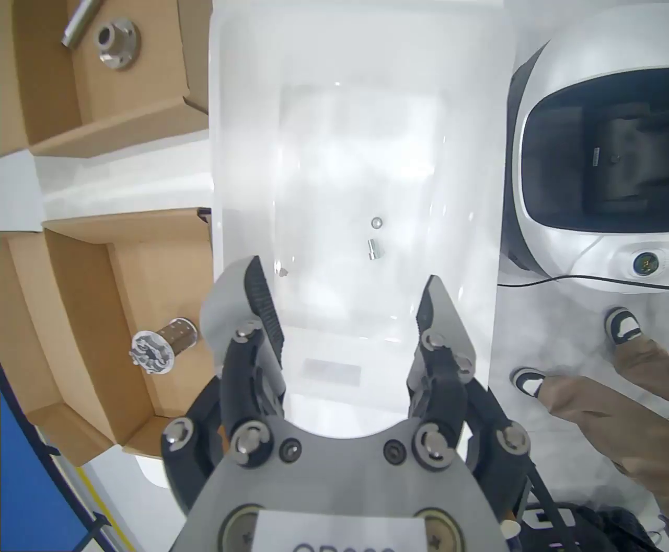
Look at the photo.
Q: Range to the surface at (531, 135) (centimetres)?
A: 44.2 centimetres
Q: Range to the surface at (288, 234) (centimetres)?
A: 28.8 centimetres
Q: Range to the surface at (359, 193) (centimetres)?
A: 26.6 centimetres
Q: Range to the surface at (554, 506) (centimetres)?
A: 41.2 centimetres
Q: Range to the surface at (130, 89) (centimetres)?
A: 26.3 centimetres
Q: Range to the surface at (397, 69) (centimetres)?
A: 22.7 centimetres
